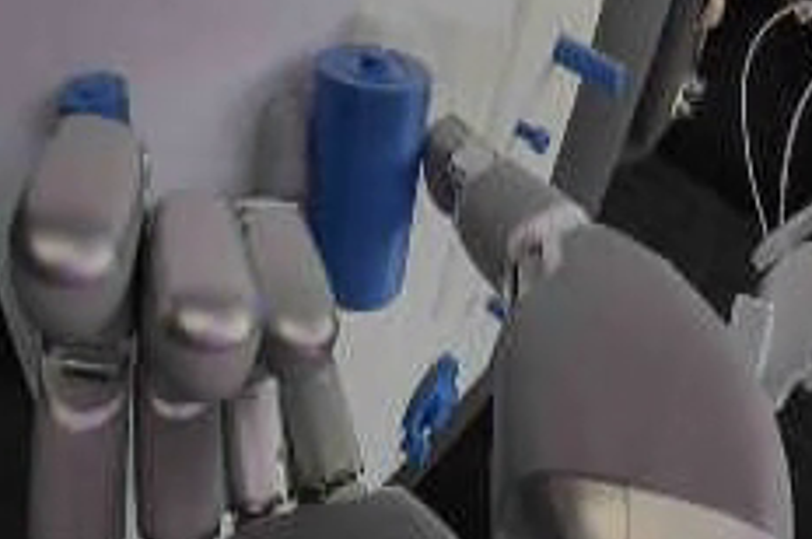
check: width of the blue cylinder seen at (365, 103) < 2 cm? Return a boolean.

False

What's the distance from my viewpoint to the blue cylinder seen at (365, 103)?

About 12.7 cm.

